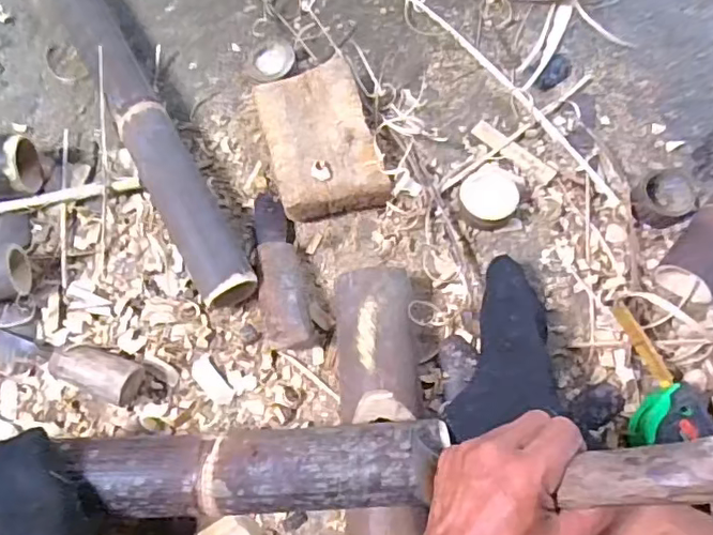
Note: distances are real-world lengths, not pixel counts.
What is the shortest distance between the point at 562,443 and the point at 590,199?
369 mm

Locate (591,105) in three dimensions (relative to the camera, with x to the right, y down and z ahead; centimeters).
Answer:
(27.7, -19.1, 70.6)

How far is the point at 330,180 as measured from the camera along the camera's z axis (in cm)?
61.5

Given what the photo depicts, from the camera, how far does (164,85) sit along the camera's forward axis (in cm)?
69.0

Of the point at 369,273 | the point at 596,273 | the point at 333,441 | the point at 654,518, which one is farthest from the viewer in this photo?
the point at 596,273

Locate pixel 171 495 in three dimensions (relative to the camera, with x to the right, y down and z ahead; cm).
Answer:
(-15.0, 18.6, 48.7)

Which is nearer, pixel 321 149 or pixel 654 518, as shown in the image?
pixel 654 518

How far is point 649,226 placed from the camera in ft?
2.14

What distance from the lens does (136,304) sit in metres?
0.62

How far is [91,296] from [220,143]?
0.21 meters

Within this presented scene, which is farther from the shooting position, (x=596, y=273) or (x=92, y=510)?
(x=596, y=273)

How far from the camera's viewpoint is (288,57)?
698 mm

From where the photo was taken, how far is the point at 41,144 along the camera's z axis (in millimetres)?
664

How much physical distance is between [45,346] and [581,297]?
55.1 cm

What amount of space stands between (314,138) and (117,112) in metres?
0.21

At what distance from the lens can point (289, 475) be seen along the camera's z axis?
1.578 feet

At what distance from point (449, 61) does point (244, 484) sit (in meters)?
0.53

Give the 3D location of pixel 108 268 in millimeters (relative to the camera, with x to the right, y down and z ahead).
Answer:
(-262, 1, 633)

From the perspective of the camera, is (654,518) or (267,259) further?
(267,259)

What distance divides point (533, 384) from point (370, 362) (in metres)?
0.14

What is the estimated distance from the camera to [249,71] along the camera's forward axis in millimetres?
706

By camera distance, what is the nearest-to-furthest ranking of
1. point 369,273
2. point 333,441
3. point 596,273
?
point 333,441
point 369,273
point 596,273

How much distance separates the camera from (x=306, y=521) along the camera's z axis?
1.854ft
